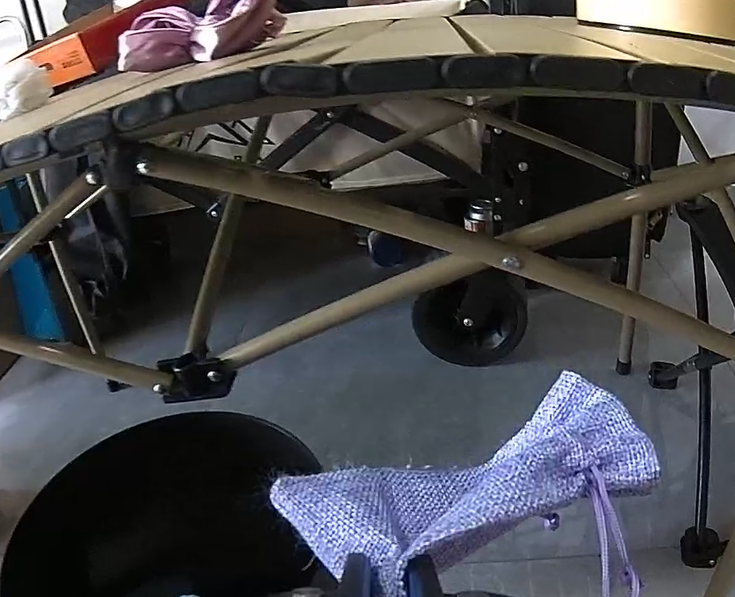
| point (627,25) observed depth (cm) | 38.0 |
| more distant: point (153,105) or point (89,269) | point (89,269) |
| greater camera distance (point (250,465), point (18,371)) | point (18,371) |
